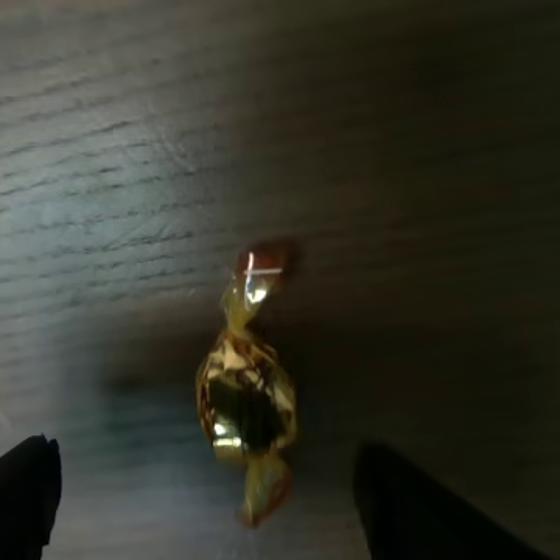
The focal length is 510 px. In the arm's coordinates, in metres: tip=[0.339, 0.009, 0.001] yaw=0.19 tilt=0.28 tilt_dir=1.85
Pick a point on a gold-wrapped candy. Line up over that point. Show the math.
Gold-wrapped candy: pixel (248, 388)
Spot straight below the gripper: (215, 435)
Offset right in the image ≈ 0.006 m
Offset up in the image ≈ 0.010 m
Image right, in the arm's axes = (cos(yaw), sin(yaw)) = (cos(0.19), sin(0.19)) = (0.982, 0.189)
Image up, in the arm's axes = (-sin(yaw), cos(yaw)) = (-0.189, 0.982)
Move = offset right * image right + offset up * image up = 0.006 * (0.982, 0.189) + 0.010 * (-0.189, 0.982) = (0.004, 0.011) m
Goal = tip + move = (0.339, 0.009) + (0.004, 0.011) = (0.343, 0.020) m
Distance to move = sqrt(0.004^2 + 0.011^2) = 0.012 m
Lined up already (within 0.02 m)? 0.012 < 0.02, so yes
